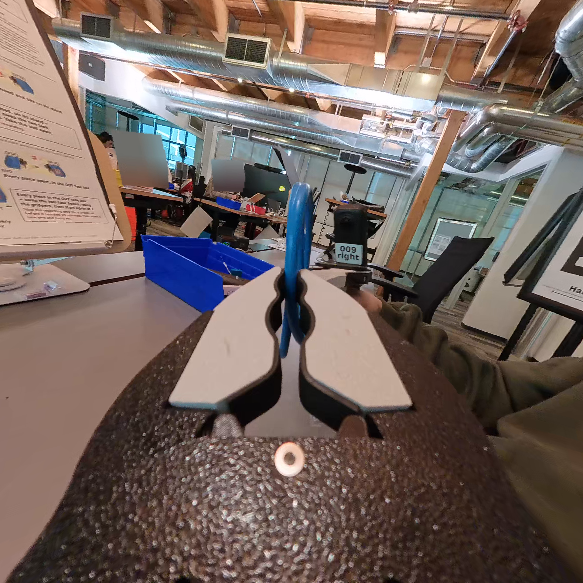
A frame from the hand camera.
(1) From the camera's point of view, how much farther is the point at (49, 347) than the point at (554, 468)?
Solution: With the point at (554, 468) set to zero depth, the point at (49, 347) sits at 11.2 centimetres.
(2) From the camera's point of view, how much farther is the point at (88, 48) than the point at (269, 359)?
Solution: With the point at (269, 359) set to zero depth, the point at (88, 48) sits at 420.4 centimetres.
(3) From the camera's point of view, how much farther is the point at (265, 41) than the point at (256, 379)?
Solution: With the point at (256, 379) set to zero depth, the point at (265, 41) sits at 312.1 centimetres.
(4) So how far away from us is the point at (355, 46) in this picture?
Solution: Looking through the camera, the point at (355, 46) is about 348.8 centimetres away.
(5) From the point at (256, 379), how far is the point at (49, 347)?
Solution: From the point at (256, 379) to the point at (49, 347) it is 40.5 centimetres.
